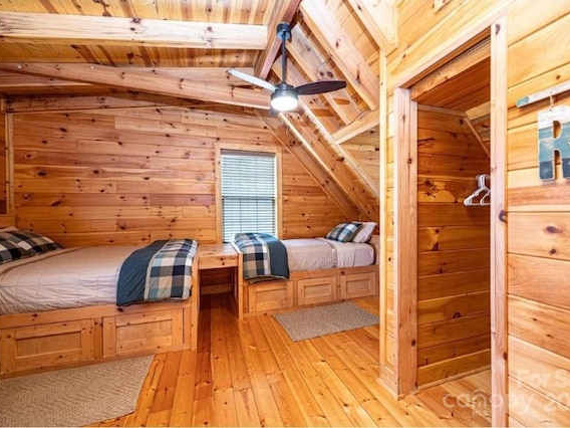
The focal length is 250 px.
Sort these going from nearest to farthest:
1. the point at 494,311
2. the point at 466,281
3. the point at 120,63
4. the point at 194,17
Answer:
the point at 494,311
the point at 466,281
the point at 194,17
the point at 120,63

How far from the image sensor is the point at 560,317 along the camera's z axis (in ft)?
2.56

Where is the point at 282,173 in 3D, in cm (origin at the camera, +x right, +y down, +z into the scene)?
(-2, -63, 390)

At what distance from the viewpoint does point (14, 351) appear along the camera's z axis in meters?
1.94

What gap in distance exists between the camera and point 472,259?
1722 mm

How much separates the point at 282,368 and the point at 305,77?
2.70 meters

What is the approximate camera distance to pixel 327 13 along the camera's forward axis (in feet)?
6.03

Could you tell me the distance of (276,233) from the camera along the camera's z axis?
3.93m

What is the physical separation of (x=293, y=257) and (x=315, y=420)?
1701 millimetres

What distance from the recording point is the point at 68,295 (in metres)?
1.99

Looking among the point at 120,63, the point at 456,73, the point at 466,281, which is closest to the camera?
the point at 456,73

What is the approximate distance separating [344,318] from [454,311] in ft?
4.03

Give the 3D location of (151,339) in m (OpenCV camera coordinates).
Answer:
(-1.11, 1.05, 2.17)

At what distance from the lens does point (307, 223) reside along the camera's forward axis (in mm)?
4047

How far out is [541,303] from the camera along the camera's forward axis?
0.83 meters

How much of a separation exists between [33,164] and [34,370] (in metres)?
2.34

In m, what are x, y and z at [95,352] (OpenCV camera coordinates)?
(-1.48, 1.09, 2.07)

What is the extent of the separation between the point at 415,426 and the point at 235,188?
3.26m

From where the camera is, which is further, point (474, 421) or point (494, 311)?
point (474, 421)

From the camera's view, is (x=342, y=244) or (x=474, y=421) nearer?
(x=474, y=421)

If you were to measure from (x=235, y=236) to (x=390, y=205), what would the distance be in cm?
258

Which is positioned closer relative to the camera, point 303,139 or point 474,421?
point 474,421

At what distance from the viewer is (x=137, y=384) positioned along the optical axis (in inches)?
71.1
